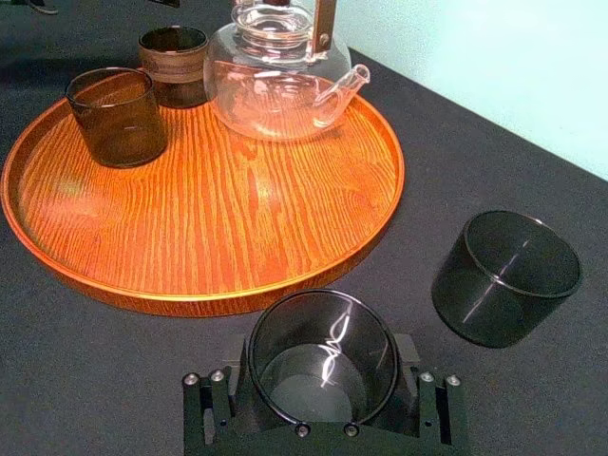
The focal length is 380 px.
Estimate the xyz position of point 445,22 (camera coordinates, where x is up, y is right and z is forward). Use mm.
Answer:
(239, 157, 419)

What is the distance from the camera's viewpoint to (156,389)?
0.654 ft

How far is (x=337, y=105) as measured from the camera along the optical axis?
0.321 m

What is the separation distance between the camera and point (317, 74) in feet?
1.029

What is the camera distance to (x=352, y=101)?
40.3cm

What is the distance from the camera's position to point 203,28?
21.74 inches

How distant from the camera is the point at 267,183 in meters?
0.317

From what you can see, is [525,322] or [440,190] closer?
[525,322]

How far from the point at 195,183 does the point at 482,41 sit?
0.336 metres

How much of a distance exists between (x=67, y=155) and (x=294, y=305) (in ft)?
0.880

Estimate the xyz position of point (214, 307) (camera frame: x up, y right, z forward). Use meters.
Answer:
(-0.044, -0.055, 0.223)

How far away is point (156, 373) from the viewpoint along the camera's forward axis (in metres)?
0.205

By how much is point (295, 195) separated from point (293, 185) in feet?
0.041

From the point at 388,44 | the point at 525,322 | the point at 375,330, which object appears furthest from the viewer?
the point at 388,44

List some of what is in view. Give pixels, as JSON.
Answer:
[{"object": "glass", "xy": [324, 334]}]

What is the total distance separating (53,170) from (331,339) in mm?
274

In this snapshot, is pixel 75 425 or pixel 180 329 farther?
pixel 180 329

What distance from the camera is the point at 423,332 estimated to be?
23.3cm
